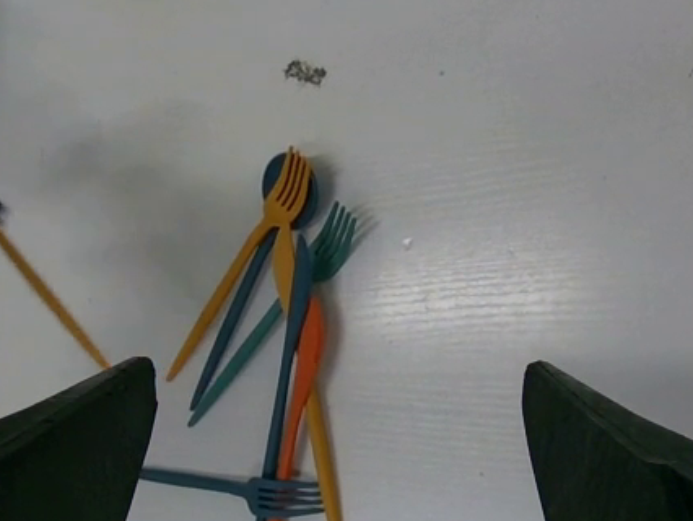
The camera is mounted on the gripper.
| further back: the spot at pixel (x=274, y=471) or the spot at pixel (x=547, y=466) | The spot at pixel (x=274, y=471) |
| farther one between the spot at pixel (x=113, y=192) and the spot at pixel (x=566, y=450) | The spot at pixel (x=113, y=192) |
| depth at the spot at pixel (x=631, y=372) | 0.284 m |
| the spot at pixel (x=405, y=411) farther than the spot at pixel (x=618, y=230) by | 0.045 m |
